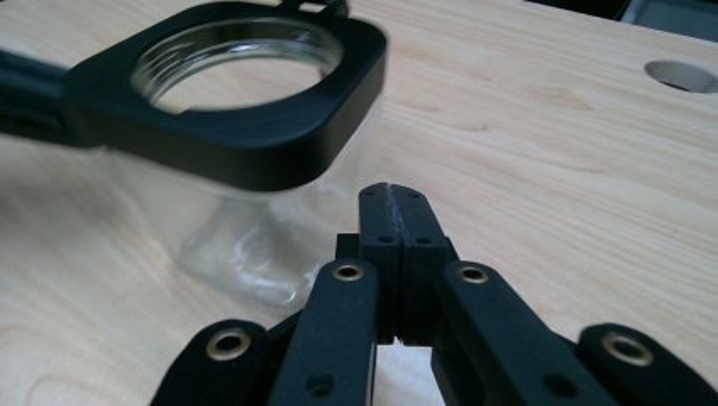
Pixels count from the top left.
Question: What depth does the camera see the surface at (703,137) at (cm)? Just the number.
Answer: 22

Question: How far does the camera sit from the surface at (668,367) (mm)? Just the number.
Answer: 53

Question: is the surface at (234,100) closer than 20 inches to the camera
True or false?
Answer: True

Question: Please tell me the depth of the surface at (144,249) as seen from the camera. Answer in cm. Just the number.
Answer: 16

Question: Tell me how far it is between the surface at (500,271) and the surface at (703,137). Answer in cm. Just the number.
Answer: 18

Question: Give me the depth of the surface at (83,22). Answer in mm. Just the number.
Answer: 326

